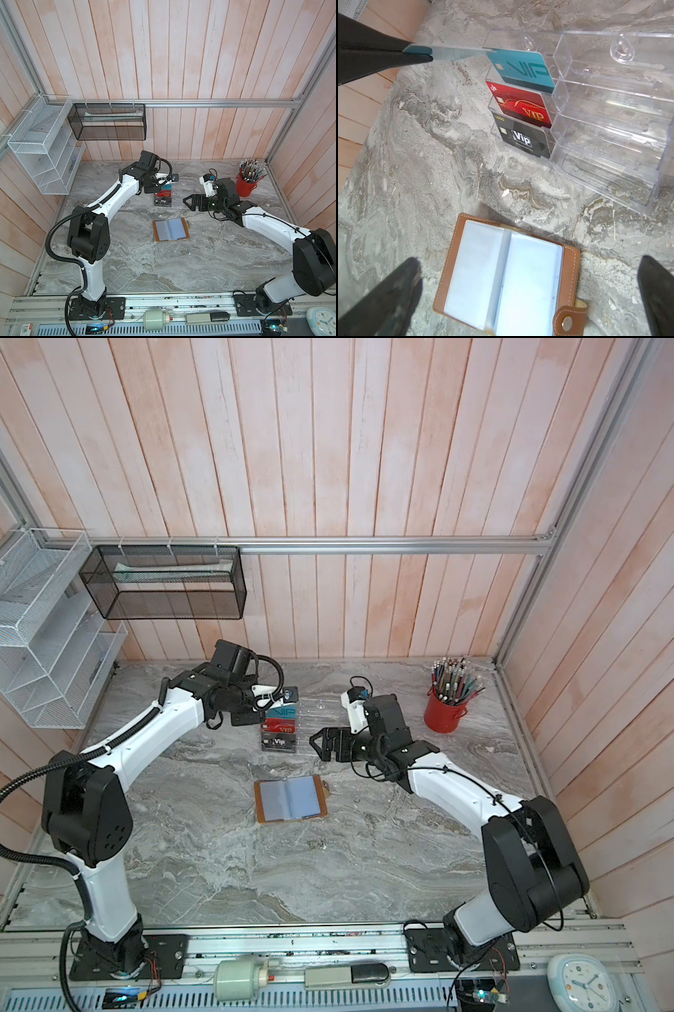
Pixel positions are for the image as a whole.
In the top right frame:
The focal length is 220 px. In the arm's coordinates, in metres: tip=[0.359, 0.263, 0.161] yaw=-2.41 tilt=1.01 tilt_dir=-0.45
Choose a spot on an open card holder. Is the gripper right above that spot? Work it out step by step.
Open card holder: at (503, 277)
Where the gripper would land: (607, 259)
Gap right in the image ≈ -0.110 m
Gap up in the image ≈ -0.017 m
Image right, in the arm's axes = (cos(yaw), sin(yaw)) = (cos(-2.41), sin(-2.41)) = (-0.744, -0.668)
Image up, in the arm's axes = (-sin(yaw), cos(yaw)) = (0.668, -0.744)
Move = gap right · image right + gap up · image up = -0.110 · (-0.744, -0.668) + (-0.017) · (0.668, -0.744) = (0.070, 0.086) m
Target = tip + move = (0.359, 0.263) + (0.070, 0.086) = (0.429, 0.349) m
Length of the move = √(0.070² + 0.086²) = 0.111 m
Lined up (within 0.02 m)? 0.111 ≥ 0.02, so no
